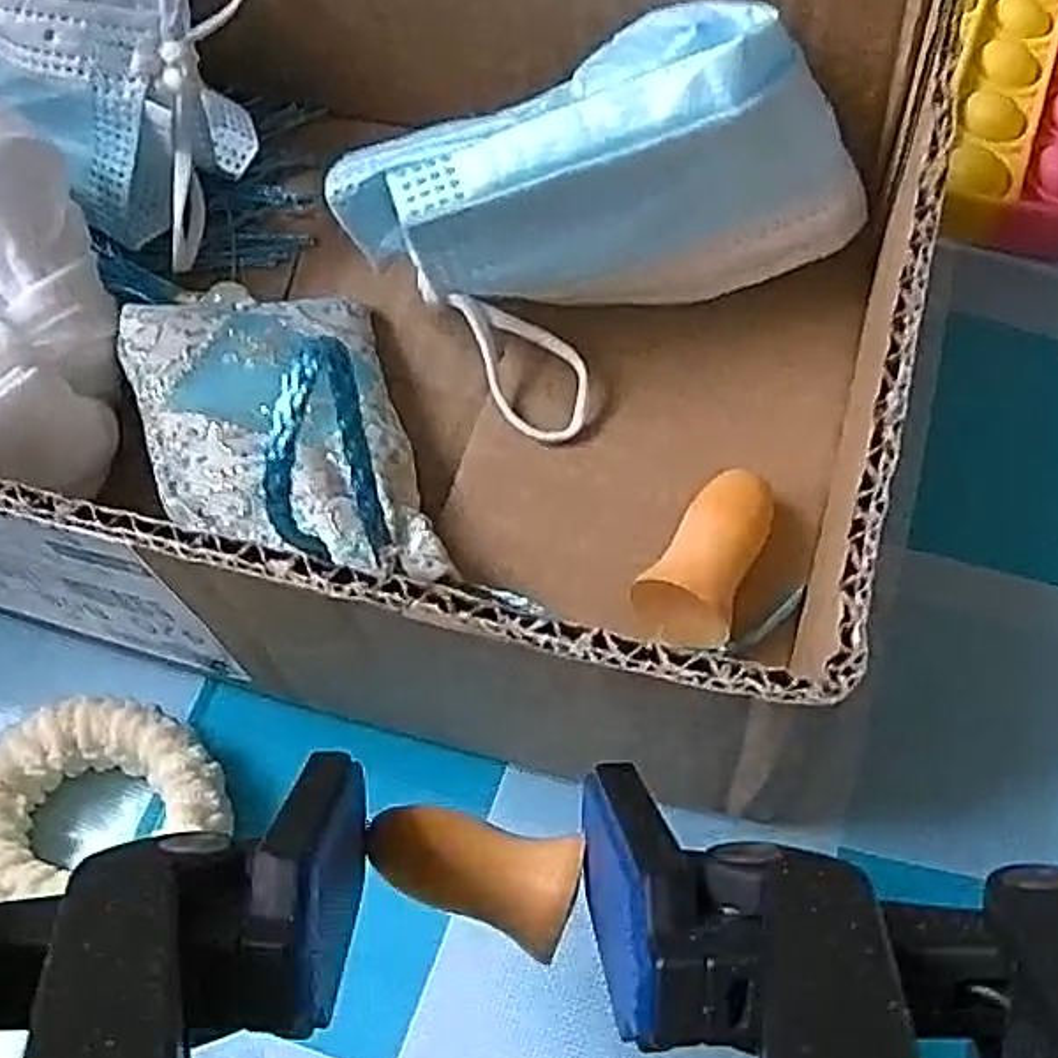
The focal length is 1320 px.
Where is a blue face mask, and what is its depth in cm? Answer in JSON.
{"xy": [692, 166], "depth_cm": 20.7}
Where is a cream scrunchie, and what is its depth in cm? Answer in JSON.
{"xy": [64, 739], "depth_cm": 20.7}
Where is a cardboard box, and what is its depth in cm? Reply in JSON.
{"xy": [397, 7], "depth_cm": 24.8}
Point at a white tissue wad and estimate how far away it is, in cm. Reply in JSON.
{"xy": [6, 365], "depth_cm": 21.4}
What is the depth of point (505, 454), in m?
0.23
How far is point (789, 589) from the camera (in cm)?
21.2
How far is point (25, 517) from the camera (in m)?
0.17
